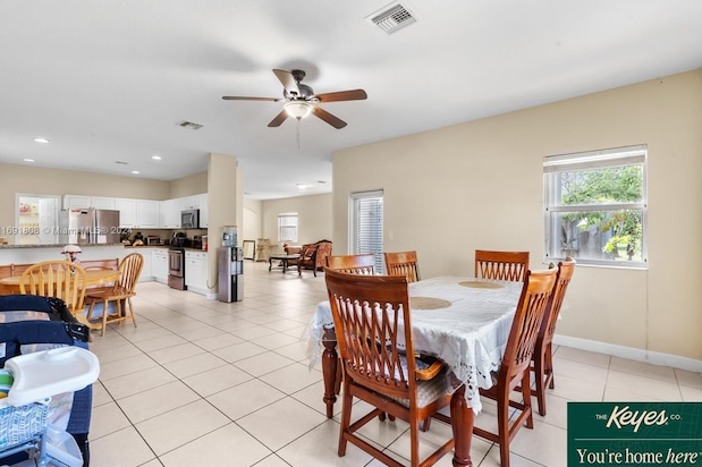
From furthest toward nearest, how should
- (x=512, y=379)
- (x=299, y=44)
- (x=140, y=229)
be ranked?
1. (x=140, y=229)
2. (x=299, y=44)
3. (x=512, y=379)

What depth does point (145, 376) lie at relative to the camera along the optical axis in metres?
2.70

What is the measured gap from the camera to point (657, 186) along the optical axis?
2943mm

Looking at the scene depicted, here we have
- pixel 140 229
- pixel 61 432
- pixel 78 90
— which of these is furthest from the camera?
pixel 140 229

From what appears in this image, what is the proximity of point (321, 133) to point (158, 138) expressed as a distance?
2.42 metres

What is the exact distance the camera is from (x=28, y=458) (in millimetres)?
1380

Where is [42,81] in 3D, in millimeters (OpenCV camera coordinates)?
(-2775, -1374, 2919)

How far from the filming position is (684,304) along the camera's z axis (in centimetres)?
285

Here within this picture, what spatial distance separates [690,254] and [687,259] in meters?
0.04

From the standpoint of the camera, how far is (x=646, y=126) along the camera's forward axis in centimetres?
297

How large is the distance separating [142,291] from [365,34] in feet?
21.1

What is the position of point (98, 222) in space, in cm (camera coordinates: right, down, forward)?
(-541, -23, 697)

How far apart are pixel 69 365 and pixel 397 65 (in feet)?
9.16

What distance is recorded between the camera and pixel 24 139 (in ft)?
15.5

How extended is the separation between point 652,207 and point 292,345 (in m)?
3.69

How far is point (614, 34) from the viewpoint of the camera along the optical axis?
230 centimetres

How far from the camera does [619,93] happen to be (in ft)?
10.2

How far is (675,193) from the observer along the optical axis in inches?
113

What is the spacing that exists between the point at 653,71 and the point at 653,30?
774 mm

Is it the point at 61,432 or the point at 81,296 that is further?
the point at 81,296

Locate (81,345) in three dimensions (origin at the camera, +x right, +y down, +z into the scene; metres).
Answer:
(-1.22, 0.50, 1.47)

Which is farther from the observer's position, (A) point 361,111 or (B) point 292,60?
(A) point 361,111

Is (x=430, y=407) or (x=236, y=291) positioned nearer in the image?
(x=430, y=407)
